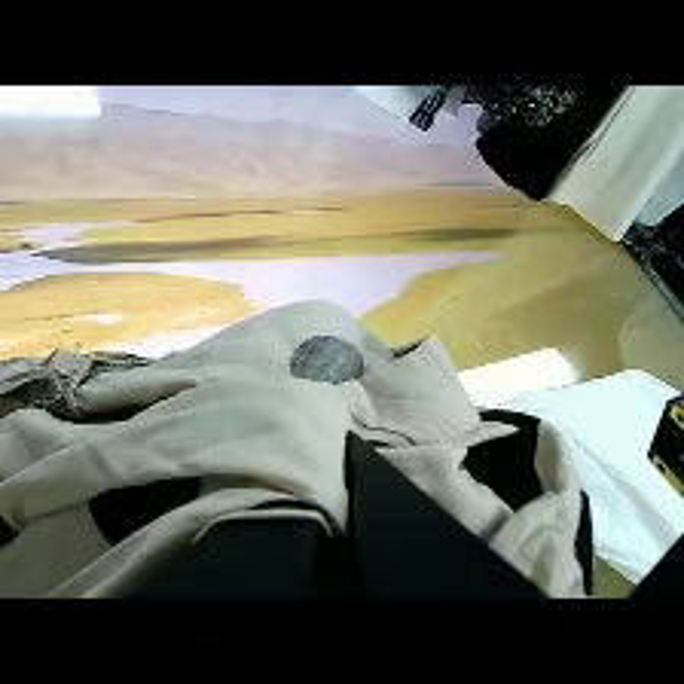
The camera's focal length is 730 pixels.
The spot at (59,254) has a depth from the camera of 611 millimeters.
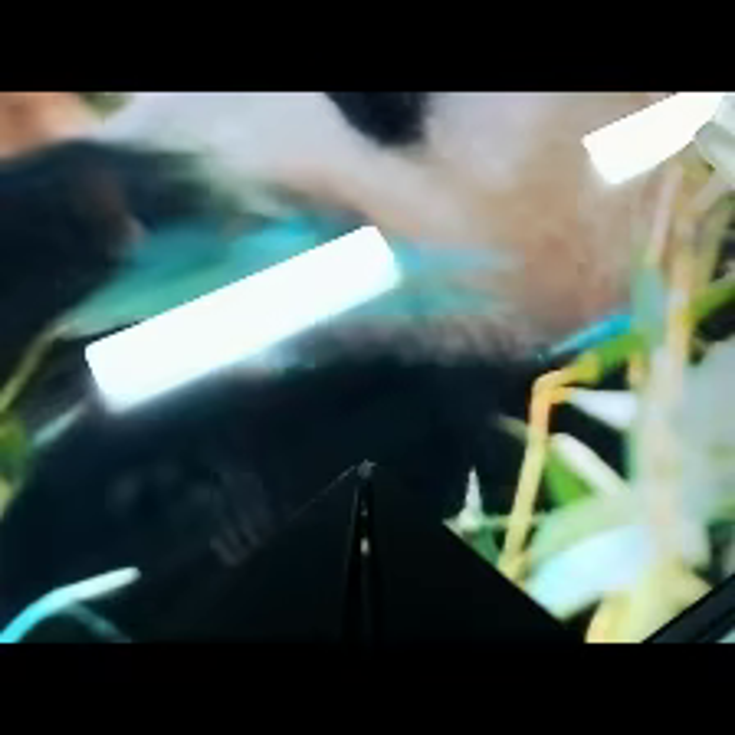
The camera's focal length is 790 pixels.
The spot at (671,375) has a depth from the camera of 523 millimeters.
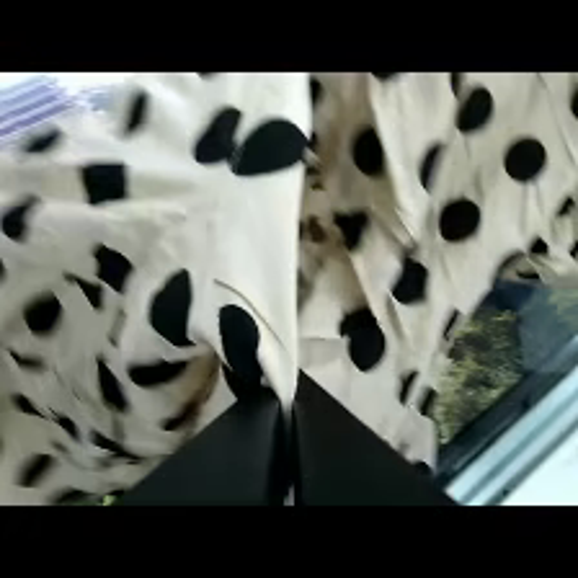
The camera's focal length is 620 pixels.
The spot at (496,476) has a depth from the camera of 543 millimeters.
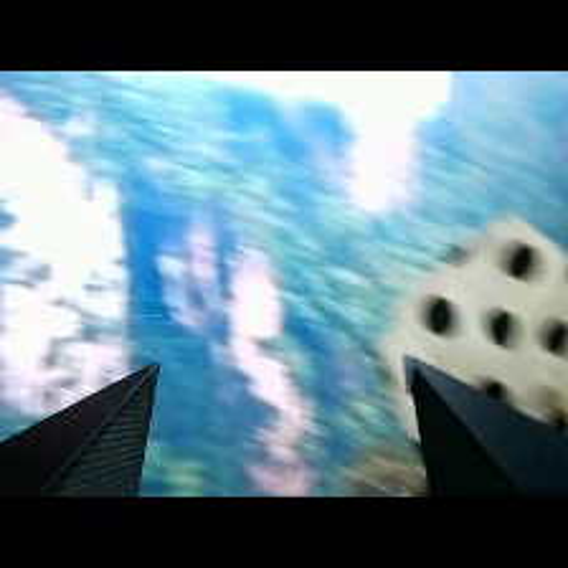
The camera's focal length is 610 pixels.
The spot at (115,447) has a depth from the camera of 115 millimeters.
